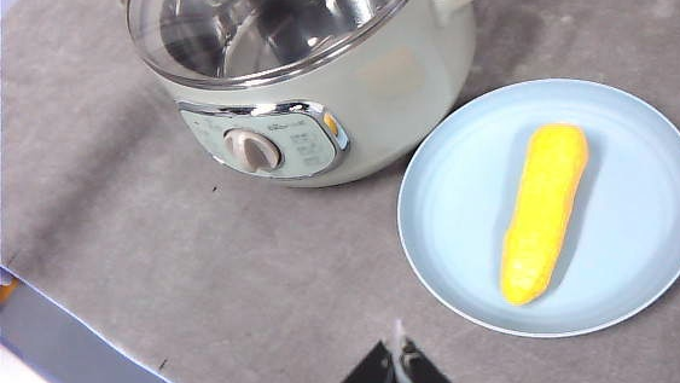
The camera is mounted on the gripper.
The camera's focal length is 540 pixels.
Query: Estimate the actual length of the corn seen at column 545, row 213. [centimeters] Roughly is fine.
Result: 13 centimeters.
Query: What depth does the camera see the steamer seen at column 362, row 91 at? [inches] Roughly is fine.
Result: Approximately 13 inches.
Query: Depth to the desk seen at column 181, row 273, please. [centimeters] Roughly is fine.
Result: About 45 centimeters.
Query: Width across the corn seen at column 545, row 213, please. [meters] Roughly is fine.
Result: Around 0.04 meters across.
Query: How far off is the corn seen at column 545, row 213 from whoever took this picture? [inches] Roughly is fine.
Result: Somewhere near 14 inches.
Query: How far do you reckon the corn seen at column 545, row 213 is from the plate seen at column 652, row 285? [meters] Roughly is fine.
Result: My estimate is 0.08 meters.
